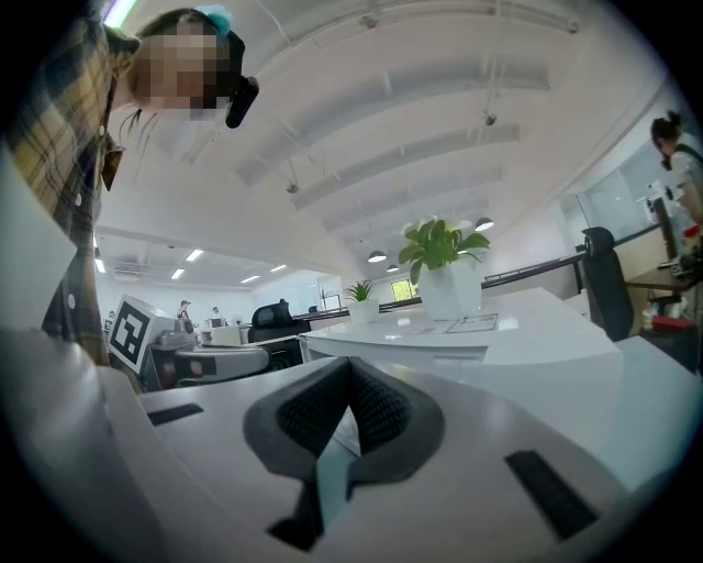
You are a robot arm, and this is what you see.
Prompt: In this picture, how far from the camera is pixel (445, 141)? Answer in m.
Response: 2.384m

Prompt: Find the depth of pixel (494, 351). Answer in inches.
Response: 4.1in

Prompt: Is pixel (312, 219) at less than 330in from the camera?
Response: yes

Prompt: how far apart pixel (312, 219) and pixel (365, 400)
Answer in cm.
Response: 475.5cm

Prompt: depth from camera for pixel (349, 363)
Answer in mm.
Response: 101mm

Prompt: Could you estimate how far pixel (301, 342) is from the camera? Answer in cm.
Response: 33.5cm

